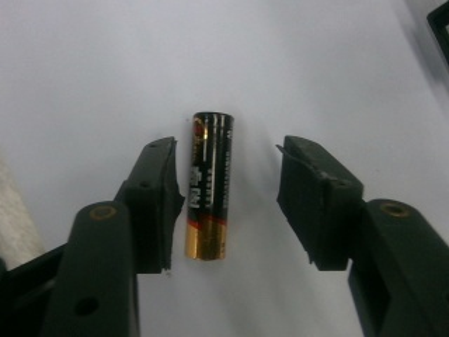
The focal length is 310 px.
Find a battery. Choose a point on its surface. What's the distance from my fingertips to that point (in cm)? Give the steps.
Where the fingertips would meet: pixel (231, 186), depth ≈ 11.2 cm
Battery: pixel (212, 122), depth ≈ 10.1 cm
Ahead = object depth − fingertip depth = 10.1 − 11.2 = -1.1 cm
Right of the fingertips ≈ -0.7 cm
Down from the fingertips ≈ -2.2 cm
Straight-line distance = √(ahead² + right² + down²) = √((-1.1)² + (-0.7)² + (-2.2)²) = 2.6 cm
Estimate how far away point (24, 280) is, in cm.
6.4
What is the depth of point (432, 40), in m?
0.114
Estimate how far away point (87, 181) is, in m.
0.114
